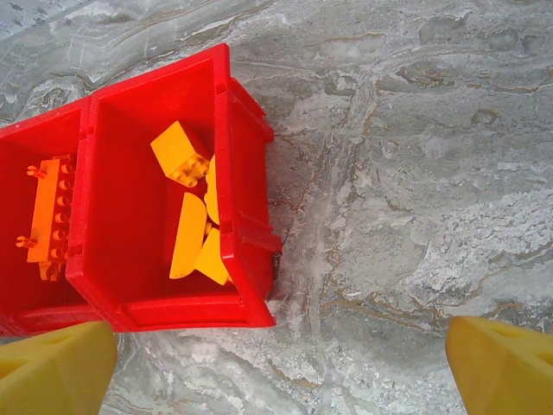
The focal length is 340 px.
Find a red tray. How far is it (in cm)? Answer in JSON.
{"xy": [246, 199], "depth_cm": 22.2}
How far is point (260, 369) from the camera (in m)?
0.24
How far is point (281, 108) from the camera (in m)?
0.28
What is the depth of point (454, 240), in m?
0.21
